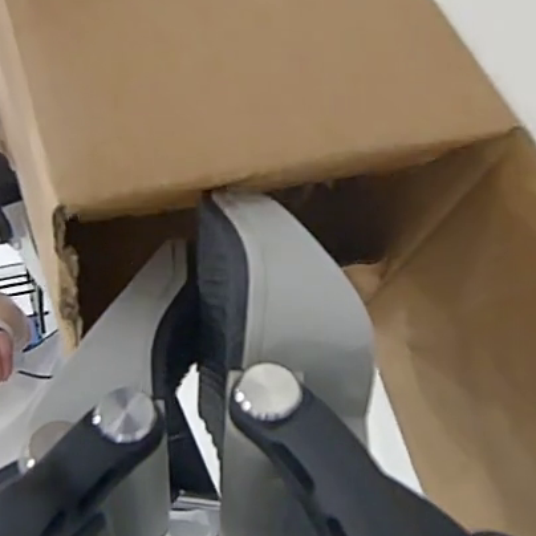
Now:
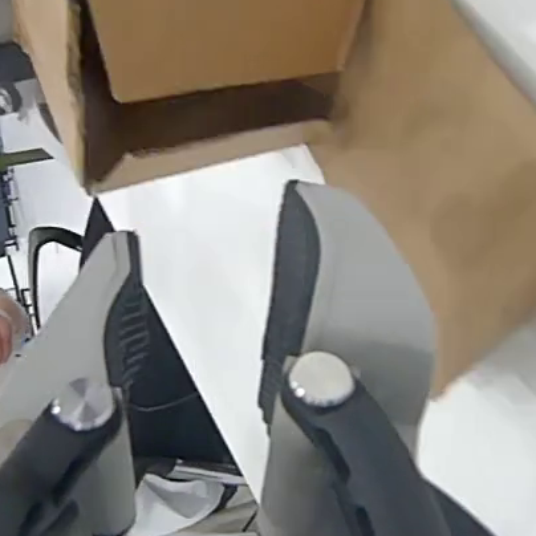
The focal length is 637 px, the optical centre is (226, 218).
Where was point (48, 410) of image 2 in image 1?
on the gripper
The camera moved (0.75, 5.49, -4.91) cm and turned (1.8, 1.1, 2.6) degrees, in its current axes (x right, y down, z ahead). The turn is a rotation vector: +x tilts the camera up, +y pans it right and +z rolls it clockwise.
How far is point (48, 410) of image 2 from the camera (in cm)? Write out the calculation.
In image 1: it moves with the camera, so can't triangulate
Depth by eye ≈ 8.4 cm
